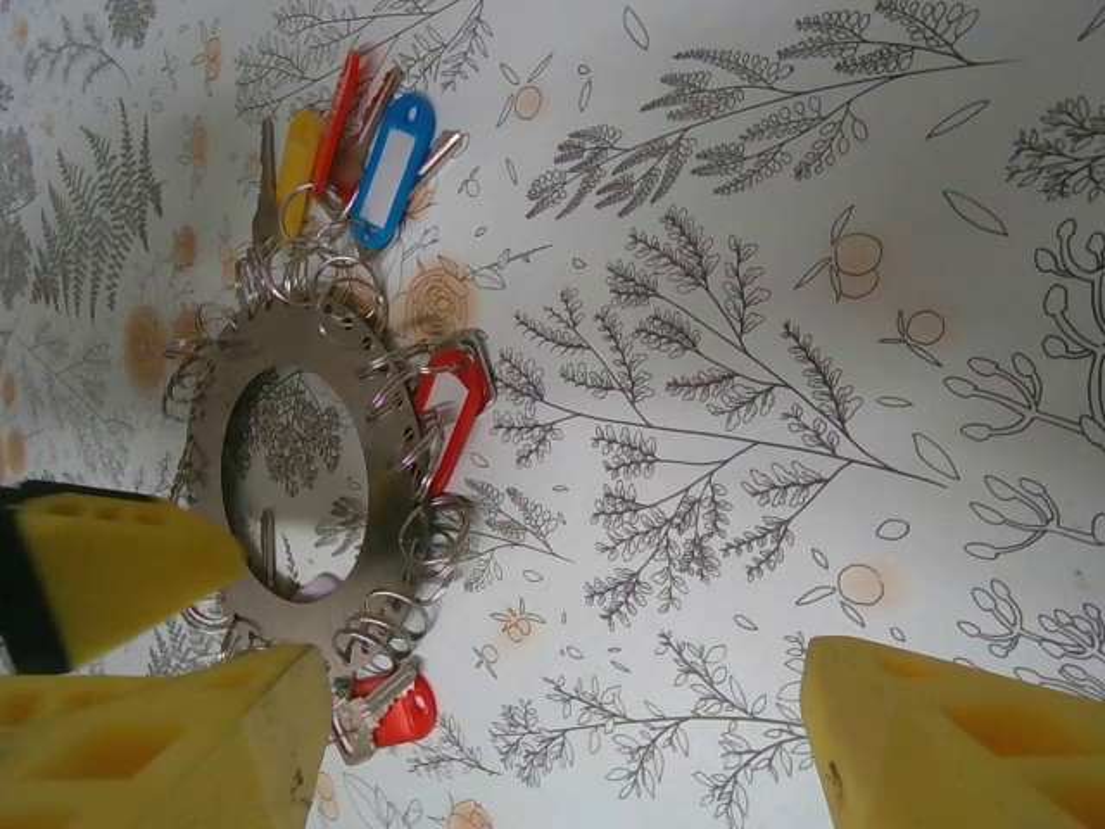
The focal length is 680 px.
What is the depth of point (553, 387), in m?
0.18
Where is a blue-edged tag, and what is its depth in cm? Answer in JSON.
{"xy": [401, 147], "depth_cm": 21.1}
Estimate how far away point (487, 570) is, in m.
0.20
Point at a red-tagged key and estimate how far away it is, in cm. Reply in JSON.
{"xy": [408, 721], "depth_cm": 21.8}
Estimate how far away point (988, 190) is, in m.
0.13
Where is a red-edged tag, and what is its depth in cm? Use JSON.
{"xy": [351, 73], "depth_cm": 22.1}
